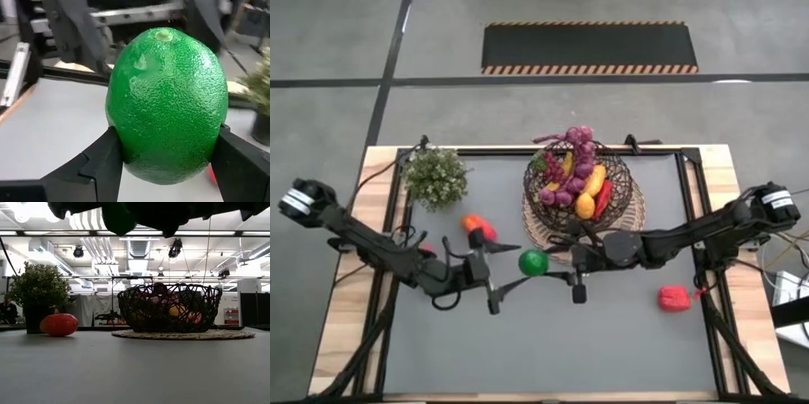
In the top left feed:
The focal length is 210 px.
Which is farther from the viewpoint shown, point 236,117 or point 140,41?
point 236,117

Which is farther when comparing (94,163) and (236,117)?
(236,117)

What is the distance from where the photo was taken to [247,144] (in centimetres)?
7.9

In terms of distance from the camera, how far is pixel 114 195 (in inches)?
3.25

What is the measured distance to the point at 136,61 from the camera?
85 mm

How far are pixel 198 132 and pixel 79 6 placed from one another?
0.114 metres

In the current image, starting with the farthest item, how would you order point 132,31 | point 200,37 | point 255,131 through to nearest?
1. point 255,131
2. point 132,31
3. point 200,37

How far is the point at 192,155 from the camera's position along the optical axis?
3.42 inches

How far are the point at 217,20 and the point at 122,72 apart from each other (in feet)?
0.278

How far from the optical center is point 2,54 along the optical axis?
2614 mm

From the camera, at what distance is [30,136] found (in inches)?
15.75

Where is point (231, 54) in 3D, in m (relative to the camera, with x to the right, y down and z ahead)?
(1.695, -0.807, 3.564)

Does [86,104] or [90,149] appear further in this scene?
[86,104]

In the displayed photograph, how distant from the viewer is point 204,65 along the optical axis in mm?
83

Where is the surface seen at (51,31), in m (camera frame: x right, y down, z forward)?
(-0.060, -0.051, 0.159)

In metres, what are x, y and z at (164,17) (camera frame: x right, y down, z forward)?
(0.025, -0.070, 0.175)

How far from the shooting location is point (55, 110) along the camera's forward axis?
476 mm

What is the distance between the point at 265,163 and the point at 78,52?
0.145 metres

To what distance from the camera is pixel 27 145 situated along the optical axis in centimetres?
38.3

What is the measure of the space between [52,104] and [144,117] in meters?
0.448

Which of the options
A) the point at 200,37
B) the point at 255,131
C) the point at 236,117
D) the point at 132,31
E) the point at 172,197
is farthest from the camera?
the point at 236,117

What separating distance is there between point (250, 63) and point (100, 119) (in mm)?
3464
